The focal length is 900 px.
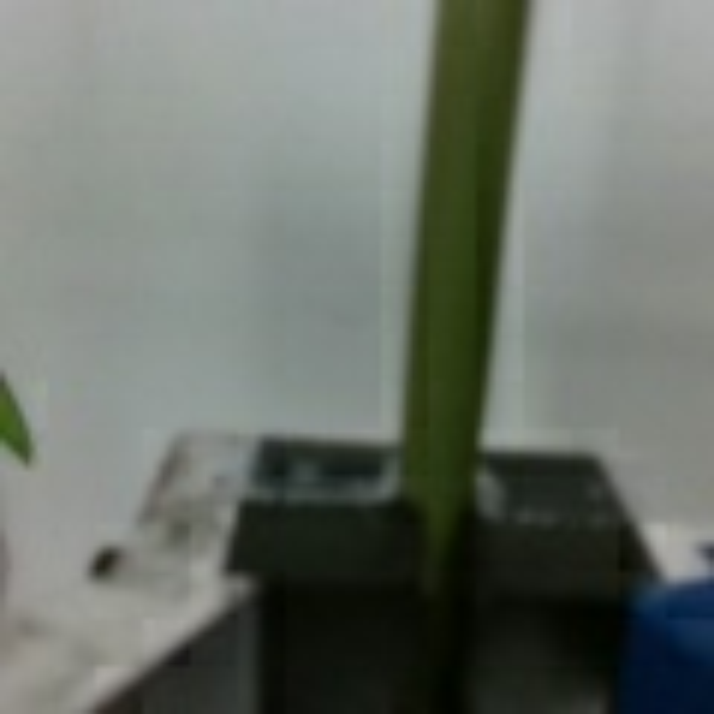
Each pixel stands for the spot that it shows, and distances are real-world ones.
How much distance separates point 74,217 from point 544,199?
128mm

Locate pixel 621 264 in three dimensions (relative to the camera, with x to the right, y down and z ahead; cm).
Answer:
(6.6, -3.4, 25.3)

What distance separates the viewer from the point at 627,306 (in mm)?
257

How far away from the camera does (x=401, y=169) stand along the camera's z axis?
24.4cm

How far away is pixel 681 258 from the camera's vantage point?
0.253 metres

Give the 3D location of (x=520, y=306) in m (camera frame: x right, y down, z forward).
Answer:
(0.038, -0.022, 0.256)

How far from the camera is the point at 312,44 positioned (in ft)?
0.771

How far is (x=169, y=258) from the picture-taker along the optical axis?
0.823 feet

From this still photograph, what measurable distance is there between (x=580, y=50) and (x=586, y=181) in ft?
0.109

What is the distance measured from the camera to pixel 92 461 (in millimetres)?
269

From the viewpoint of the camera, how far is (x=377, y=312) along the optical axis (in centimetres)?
25.6

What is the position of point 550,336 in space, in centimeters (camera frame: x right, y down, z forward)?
(4.7, -1.4, 25.9)

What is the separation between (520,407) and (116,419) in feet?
0.390

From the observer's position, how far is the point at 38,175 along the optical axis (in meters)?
0.244

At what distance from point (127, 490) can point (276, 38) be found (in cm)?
13.6

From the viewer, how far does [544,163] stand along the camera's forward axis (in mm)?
244

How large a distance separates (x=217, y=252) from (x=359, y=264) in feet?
0.130

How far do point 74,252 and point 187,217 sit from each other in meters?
0.033
